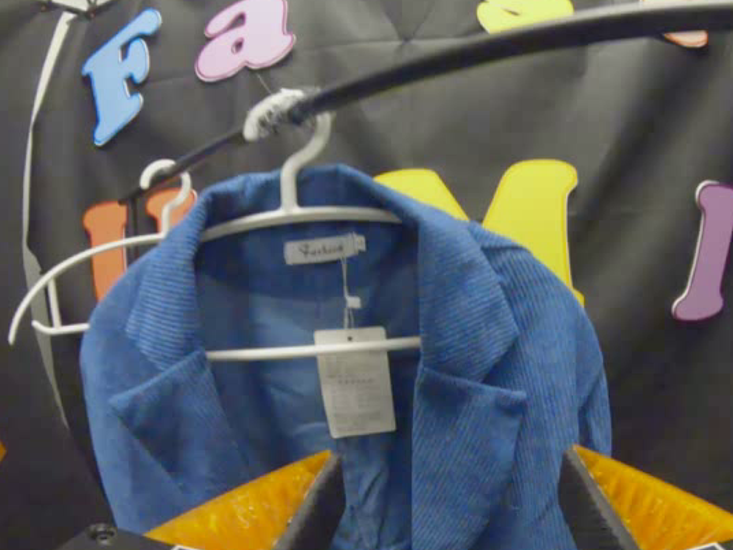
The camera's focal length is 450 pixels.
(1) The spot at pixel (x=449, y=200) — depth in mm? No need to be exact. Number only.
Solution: 693
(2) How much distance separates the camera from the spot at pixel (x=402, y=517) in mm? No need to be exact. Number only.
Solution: 307
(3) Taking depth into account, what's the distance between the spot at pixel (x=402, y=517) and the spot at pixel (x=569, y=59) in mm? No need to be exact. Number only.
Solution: 848
